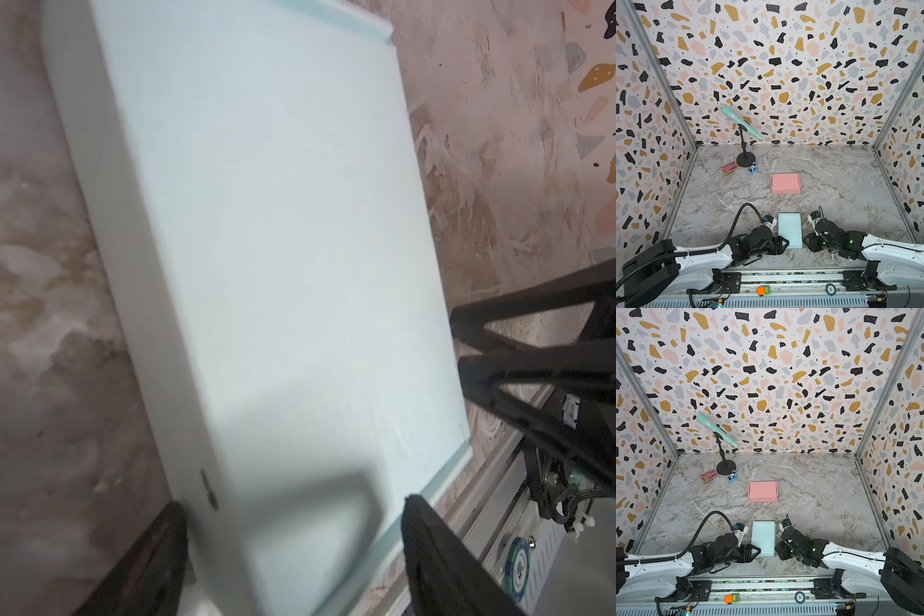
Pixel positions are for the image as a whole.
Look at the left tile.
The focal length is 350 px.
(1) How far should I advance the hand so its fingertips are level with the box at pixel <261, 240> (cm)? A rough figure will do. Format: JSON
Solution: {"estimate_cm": 2}
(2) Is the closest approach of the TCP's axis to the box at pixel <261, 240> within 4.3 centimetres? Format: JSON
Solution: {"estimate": false}
